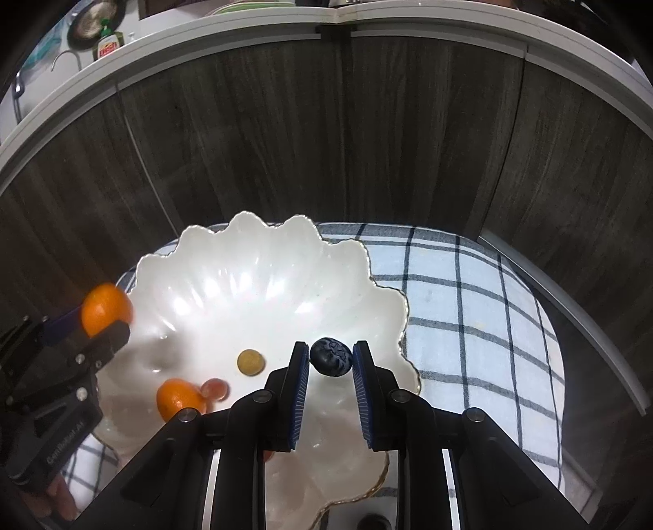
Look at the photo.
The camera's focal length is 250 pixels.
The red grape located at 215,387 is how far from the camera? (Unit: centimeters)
Close to 17.7 centimeters.
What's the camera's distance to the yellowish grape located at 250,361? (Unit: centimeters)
I'd estimate 19.4 centimeters.
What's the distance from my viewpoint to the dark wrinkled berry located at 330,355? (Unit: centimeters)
About 11.2 centimeters from the camera.
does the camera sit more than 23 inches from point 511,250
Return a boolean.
False
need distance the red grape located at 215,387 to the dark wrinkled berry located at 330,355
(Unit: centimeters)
I'd say 12.5 centimeters.
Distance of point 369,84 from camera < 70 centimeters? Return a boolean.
True
